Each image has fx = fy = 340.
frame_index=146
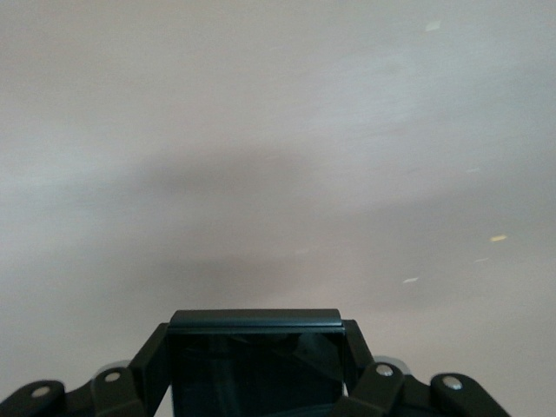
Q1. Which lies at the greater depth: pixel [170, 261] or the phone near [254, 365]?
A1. pixel [170, 261]

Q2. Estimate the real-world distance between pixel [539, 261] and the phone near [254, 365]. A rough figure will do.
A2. ~11 inches

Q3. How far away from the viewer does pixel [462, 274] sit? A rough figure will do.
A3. Pixel [462, 274] sits about 12 inches away.

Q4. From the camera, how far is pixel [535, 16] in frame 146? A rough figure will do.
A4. Roughly 10 inches from the viewpoint.

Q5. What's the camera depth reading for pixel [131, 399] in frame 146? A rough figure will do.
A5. It's 4 inches away.

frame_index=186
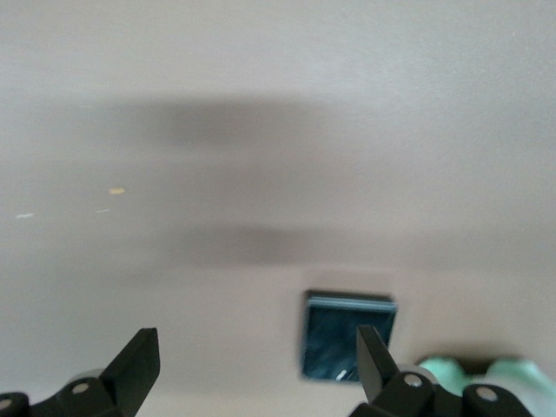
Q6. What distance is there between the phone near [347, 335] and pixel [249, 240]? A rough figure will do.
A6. Around 5 inches.

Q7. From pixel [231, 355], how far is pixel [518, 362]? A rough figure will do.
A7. Roughly 10 inches.

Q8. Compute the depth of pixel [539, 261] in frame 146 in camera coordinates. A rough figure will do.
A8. About 11 inches from the camera.

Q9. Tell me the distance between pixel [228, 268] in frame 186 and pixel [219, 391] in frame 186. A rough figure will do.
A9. About 5 inches, straight-line.

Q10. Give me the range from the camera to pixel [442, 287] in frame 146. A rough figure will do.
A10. Close to 12 inches.

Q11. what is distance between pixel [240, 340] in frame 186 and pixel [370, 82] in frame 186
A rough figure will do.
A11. Best guess: 9 inches.

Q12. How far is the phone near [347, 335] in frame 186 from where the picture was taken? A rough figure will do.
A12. Looks like 11 inches.

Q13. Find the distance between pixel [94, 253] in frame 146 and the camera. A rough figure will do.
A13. The depth is 12 inches.

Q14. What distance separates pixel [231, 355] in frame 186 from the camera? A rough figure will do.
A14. It's roughly 12 inches from the lens.

